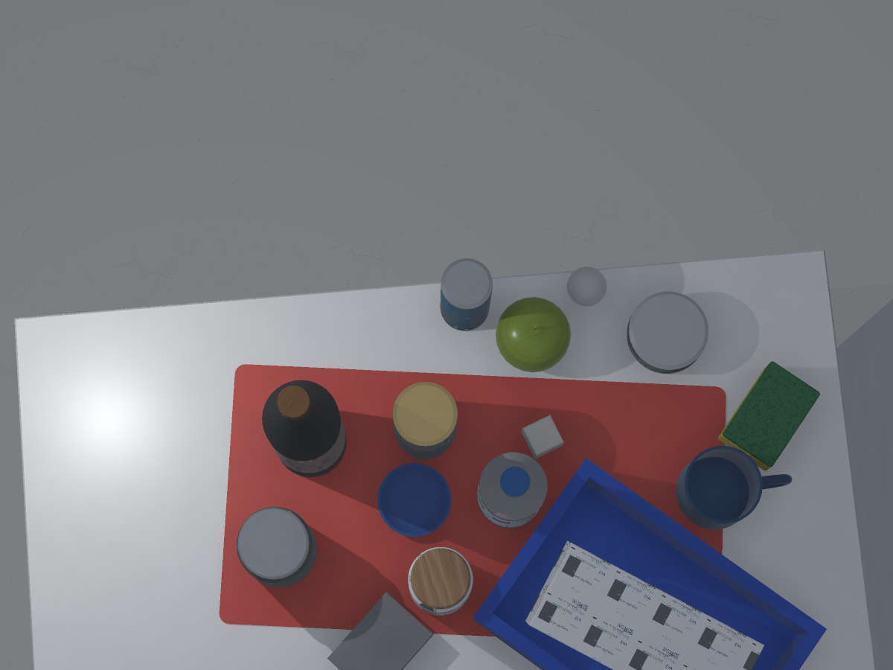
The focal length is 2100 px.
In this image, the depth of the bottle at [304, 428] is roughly 201 cm.
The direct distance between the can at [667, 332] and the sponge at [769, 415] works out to 14 cm.
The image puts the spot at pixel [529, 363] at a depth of 220 cm.
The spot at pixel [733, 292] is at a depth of 228 cm.
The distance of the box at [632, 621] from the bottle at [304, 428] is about 39 cm.
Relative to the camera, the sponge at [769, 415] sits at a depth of 221 cm.
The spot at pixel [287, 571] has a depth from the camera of 211 cm.
